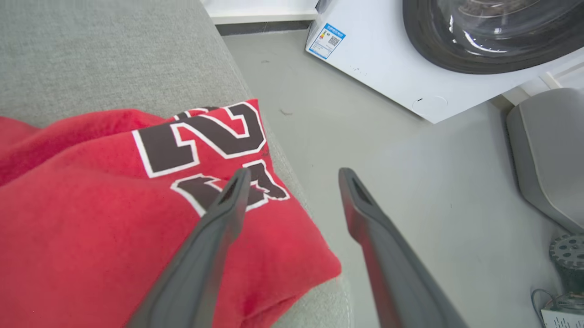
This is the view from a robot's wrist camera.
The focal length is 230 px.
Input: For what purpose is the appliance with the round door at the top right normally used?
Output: It is normally used for laundering clothes.
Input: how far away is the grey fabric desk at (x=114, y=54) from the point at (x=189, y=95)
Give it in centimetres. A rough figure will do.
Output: 5
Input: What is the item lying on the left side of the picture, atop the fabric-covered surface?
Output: A piece of red clothing
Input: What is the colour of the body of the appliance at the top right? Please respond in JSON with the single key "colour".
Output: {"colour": "white"}
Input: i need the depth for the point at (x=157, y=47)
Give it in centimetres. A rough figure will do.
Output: 17
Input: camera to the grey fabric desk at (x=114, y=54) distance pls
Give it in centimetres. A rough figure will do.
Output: 15
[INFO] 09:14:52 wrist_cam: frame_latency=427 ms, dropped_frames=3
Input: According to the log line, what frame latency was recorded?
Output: 427 ms
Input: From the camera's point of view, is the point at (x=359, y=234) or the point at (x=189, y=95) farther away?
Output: point at (x=189, y=95)
